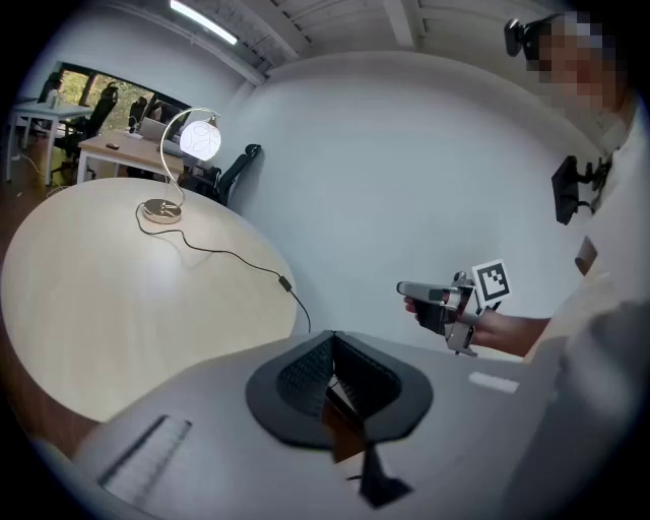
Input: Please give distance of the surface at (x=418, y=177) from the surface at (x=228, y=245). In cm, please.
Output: 100.4
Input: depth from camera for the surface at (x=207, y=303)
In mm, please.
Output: 306
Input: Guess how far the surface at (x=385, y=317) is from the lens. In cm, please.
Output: 79.5
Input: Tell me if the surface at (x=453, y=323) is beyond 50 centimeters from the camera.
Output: no
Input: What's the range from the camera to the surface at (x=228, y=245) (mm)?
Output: 529
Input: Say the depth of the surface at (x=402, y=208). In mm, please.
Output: 775
